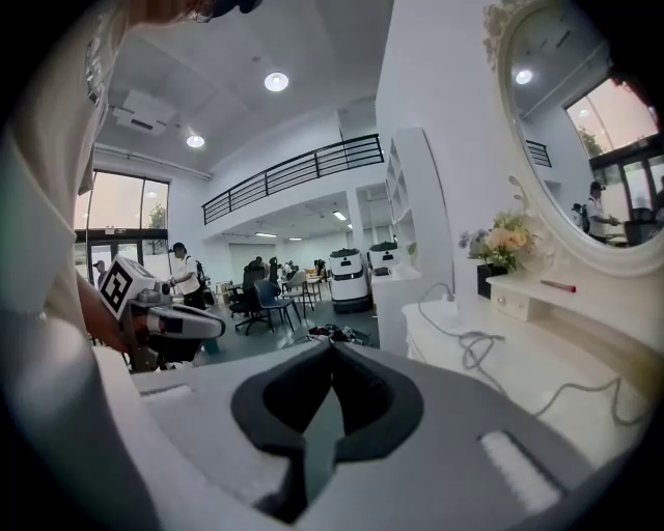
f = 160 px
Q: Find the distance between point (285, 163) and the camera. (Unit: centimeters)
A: Point (285, 163) sits about 400.8cm away.
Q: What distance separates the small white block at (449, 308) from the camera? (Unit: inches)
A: It's 19.8in away.
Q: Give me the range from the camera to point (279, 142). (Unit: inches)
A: That's 158.5in.
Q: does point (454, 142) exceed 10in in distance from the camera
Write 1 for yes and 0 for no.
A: 1
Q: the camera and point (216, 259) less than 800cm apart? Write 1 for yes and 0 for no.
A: 1
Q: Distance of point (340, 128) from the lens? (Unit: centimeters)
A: Around 354.8cm.
